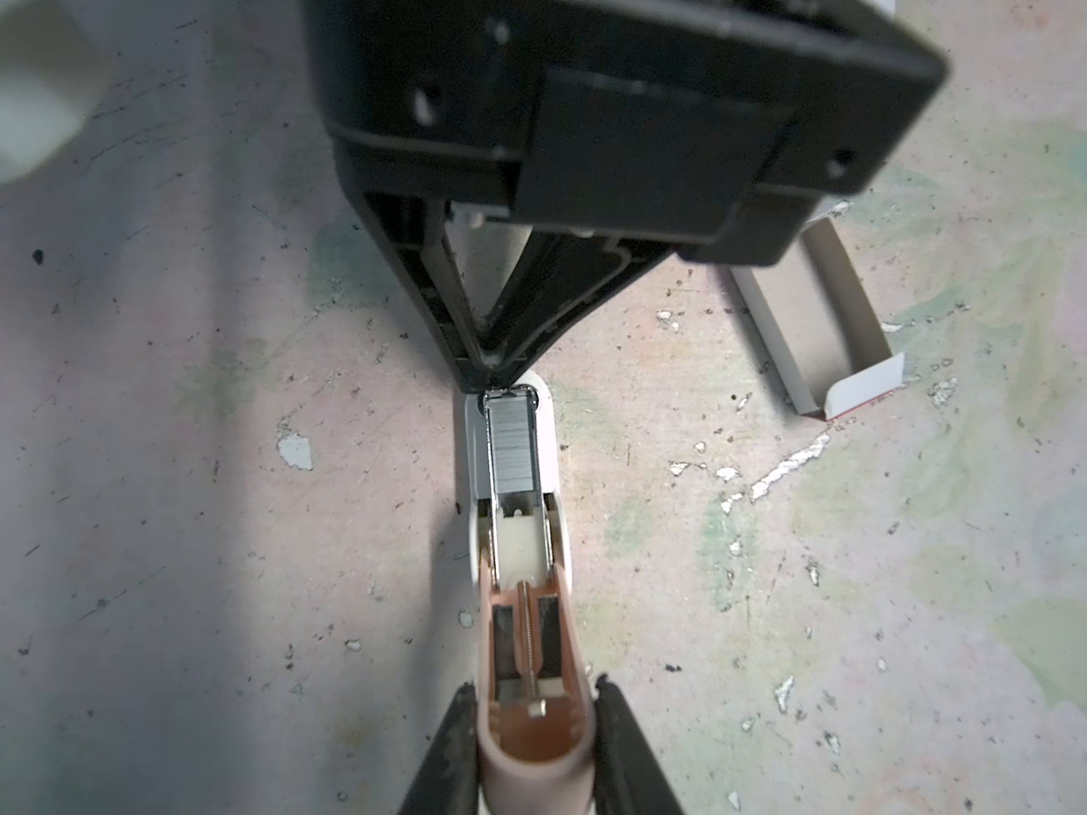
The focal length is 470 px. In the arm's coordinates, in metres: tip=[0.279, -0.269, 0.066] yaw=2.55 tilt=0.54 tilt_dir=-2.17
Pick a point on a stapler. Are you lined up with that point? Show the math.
Stapler: pixel (472, 452)
Spot straight below the gripper: (530, 705)
Error right in the image ≈ -0.017 m
Error up in the image ≈ 0.047 m
Image right, in the arm's axes = (cos(yaw), sin(yaw)) = (cos(2.55), sin(2.55)) = (-0.830, 0.558)
Image up, in the arm's axes = (-sin(yaw), cos(yaw)) = (-0.558, -0.830)
Move = error right * image right + error up * image up = -0.017 * (-0.830, 0.558) + 0.047 * (-0.558, -0.830) = (-0.012, -0.048) m
New position = tip + move = (0.279, -0.269) + (-0.012, -0.048) = (0.267, -0.317) m
Length of the move = sqrt((-0.012)^2 + (-0.048)^2) = 0.049 m
Lined up (within 0.02 m)? 0.049 >= 0.02, so no
